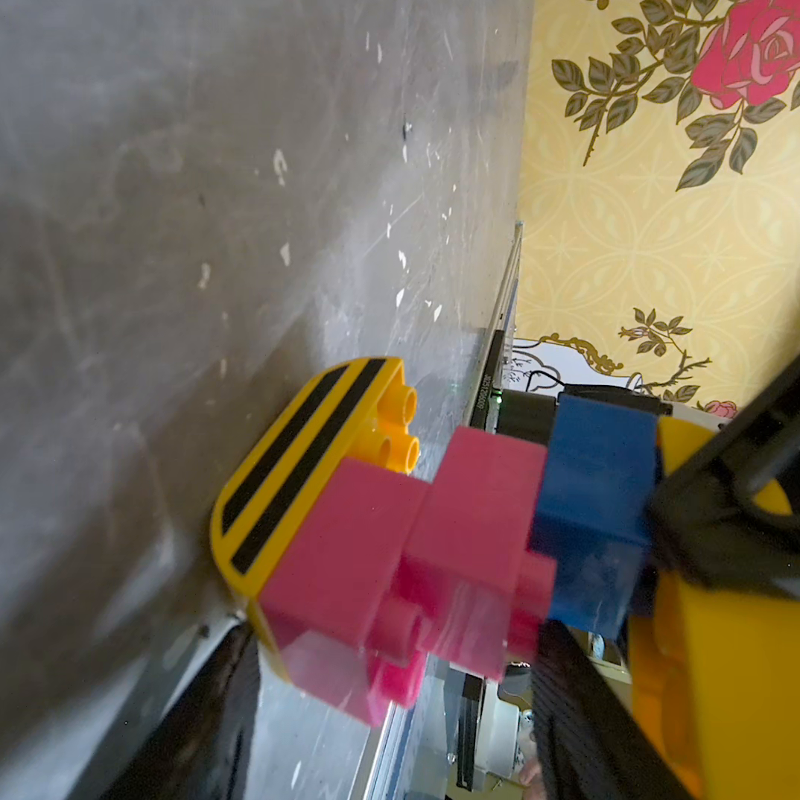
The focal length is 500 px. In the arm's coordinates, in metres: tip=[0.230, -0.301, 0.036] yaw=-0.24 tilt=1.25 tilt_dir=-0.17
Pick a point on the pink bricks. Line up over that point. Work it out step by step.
Pink bricks: pixel (474, 523)
Where the gripper would land: (381, 650)
Error right in the image ~ 0.008 m
Error up in the image ~ 0.026 m
Image right, in the arm's axes = (cos(yaw), sin(yaw)) = (cos(-0.24), sin(-0.24)) = (0.971, -0.238)
Image up, in the arm's axes = (-sin(yaw), cos(yaw)) = (0.238, 0.971)
Move = error right * image right + error up * image up = 0.008 * (0.971, -0.238) + 0.026 * (0.238, 0.971) = (0.014, 0.023) m
Goal = tip + move = (0.230, -0.301) + (0.014, 0.023) = (0.244, -0.278) m
Length of the move = sqrt(0.014**2 + 0.023**2) = 0.027 m
Lined up already (within 0.02 m)? 0.027 >= 0.02, so no
